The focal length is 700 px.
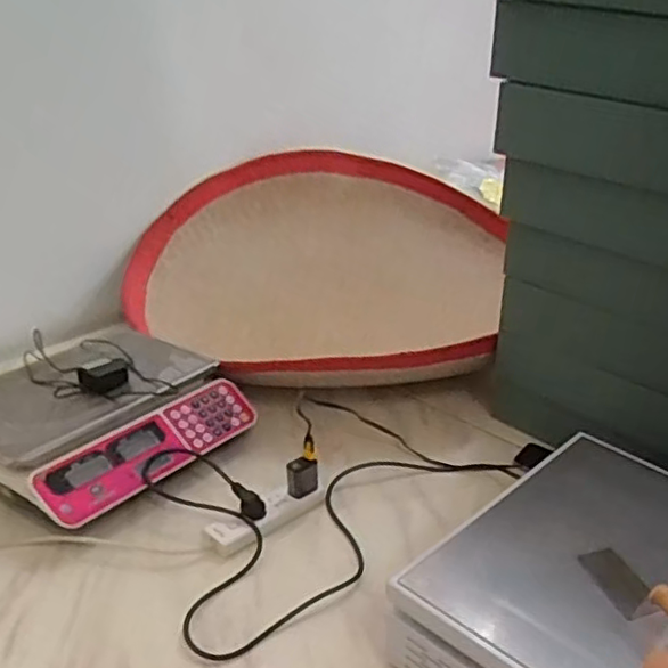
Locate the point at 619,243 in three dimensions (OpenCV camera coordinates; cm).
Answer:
(37.2, -11.6, 89.7)

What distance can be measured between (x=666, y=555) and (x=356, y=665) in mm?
383

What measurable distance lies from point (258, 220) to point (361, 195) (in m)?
0.247

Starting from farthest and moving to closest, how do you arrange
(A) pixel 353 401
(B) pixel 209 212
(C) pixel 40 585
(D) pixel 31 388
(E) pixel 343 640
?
1. (B) pixel 209 212
2. (A) pixel 353 401
3. (D) pixel 31 388
4. (C) pixel 40 585
5. (E) pixel 343 640

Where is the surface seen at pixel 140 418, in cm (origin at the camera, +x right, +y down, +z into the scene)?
(-26.3, 12.5, 102.6)

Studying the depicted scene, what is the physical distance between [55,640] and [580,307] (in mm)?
797

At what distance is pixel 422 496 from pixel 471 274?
670 millimetres

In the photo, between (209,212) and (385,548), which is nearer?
(385,548)

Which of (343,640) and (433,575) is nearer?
(433,575)

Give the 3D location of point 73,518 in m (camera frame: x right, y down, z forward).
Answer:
(-0.324, 0.238, 0.919)

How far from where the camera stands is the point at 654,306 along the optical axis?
92.1cm

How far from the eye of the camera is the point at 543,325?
3.476 feet

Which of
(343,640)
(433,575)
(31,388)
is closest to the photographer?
(433,575)

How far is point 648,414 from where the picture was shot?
0.987 metres

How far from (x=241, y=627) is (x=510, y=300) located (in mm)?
616

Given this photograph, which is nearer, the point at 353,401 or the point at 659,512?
the point at 659,512

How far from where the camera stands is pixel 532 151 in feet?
3.025

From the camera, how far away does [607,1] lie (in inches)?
31.43

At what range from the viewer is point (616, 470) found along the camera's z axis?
0.858m

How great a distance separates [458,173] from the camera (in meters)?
1.823

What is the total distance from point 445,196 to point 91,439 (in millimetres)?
1008

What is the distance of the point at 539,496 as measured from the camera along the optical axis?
0.816 metres

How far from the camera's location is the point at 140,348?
3.808 ft
